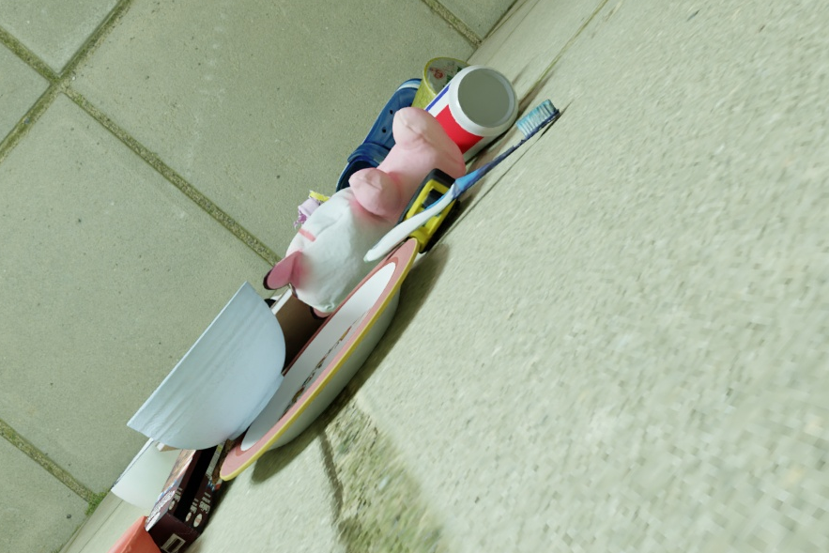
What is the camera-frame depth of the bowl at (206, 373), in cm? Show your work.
Edge pixels: (266, 303), (153, 440)
Actual size parallel to the image plane ≈ 14.4 cm
Size in pixels = √((266 − 153)² + (440 − 303)²) = 178 px
Focal length ≈ 860 px
Depth = focal length × actual size ÷ size in pixels = 860 × 14.4 ÷ 178 = 69.6 cm
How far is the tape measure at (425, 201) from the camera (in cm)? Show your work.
Edge pixels: (453, 179), (410, 238)
Actual size parallel to the image plane ≈ 6.1 cm
Size in pixels = √((453 − 410)² + (238 − 179)²) = 73 px
Depth = focal length × actual size ÷ size in pixels = 860 × 6.1 ÷ 73 = 71.9 cm
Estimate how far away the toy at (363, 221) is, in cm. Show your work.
Edge pixels: (443, 129), (297, 298)
Actual size parallel to the image plane ≈ 20.7 cm
Size in pixels = √((443 − 297)² + (298 − 129)²) = 223 px
Depth = focal length × actual size ÷ size in pixels = 860 × 20.7 ÷ 223 = 79.8 cm
